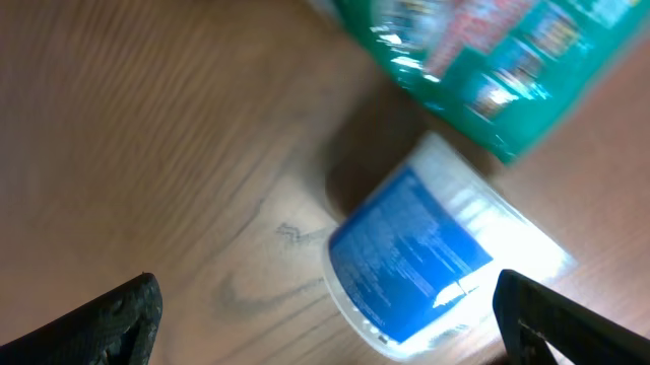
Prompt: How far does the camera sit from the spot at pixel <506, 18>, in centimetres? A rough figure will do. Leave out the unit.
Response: 14

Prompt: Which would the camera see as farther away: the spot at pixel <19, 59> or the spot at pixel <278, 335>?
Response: spot at pixel <278, 335>

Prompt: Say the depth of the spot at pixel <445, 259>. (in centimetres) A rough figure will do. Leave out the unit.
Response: 15

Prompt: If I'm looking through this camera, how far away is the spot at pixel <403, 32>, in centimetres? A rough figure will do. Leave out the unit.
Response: 15

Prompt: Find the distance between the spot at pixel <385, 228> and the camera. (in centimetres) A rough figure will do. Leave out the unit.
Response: 16

